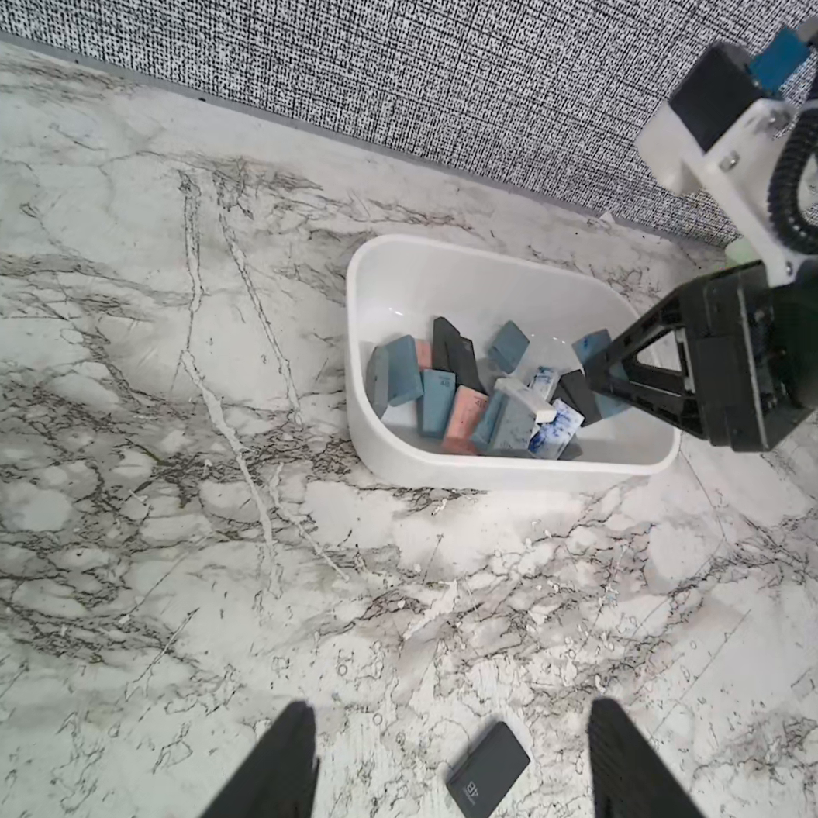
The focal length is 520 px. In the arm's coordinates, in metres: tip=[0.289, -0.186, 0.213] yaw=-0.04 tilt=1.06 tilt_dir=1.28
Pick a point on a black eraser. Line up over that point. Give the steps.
Black eraser: pixel (488, 771)
Where the gripper would land: (279, 746)
Gap right in the picture ≈ 0.110 m
Gap up in the picture ≈ -0.010 m
Picture right, in the arm's axes = (cos(yaw), sin(yaw)) = (cos(-0.04), sin(-0.04)) = (0.999, -0.040)
Picture up, in the arm's axes = (-sin(yaw), cos(yaw)) = (0.040, 0.999)
Move = gap right · picture right + gap up · picture up = 0.110 · (0.999, -0.040) + (-0.010) · (0.040, 0.999) = (0.109, -0.014) m
Goal = tip + move = (0.289, -0.186) + (0.109, -0.014) = (0.398, -0.200) m
Length of the move = √(0.109² + (-0.014)²) = 0.110 m
Lined up already (within 0.02 m)? 0.110 ≥ 0.02, so no
